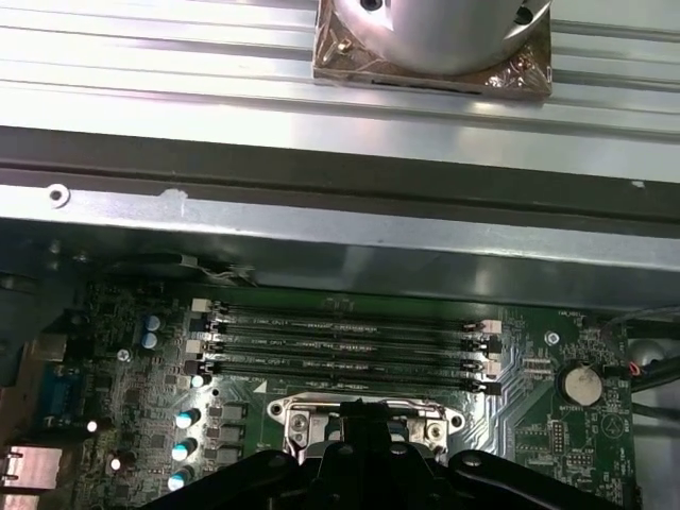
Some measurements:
What depth would a depth sensor at the camera report for the point at (85,181)? Roughly is fine. Spell it out.
eight centimetres

Compare the depth of the point at (309,332) and the point at (361,223); which is closer to the camera?
the point at (361,223)

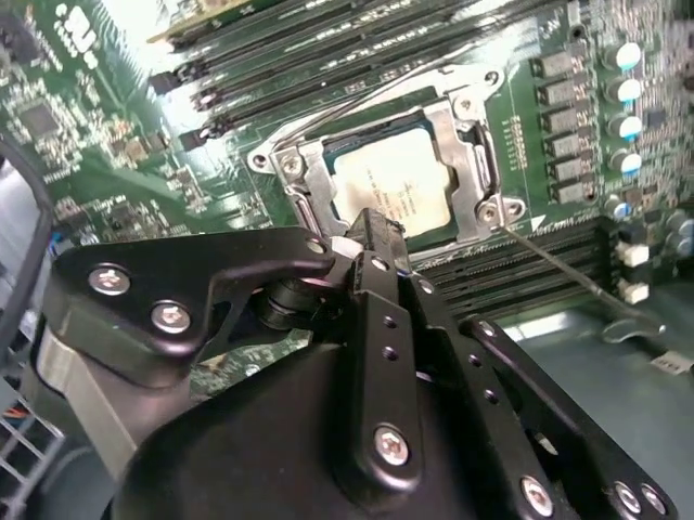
What depth would a depth sensor at the camera report for the point at (93,189)? Roughly is fine. Spell it out.
eighteen centimetres

Compare the depth of the point at (499,374) and the point at (129,319); which is closer to the camera?
the point at (129,319)

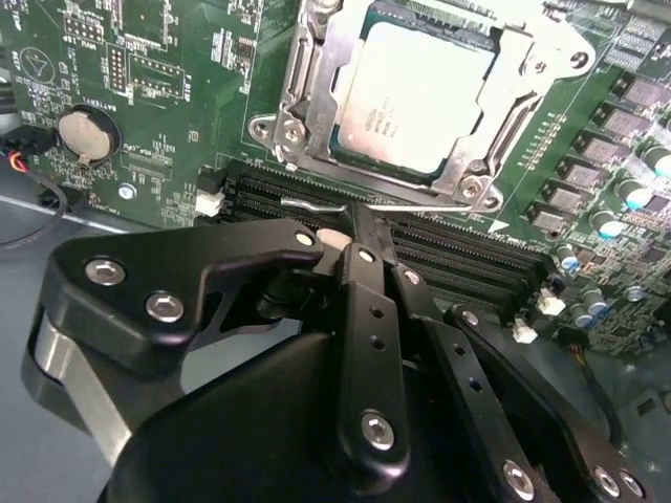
What depth would a depth sensor at the camera report for the point at (425,265)? Roughly is fine. Spell it out.
nineteen centimetres

Compare the depth of the point at (451,381) and the point at (219,87); which is closer to the camera?
the point at (451,381)

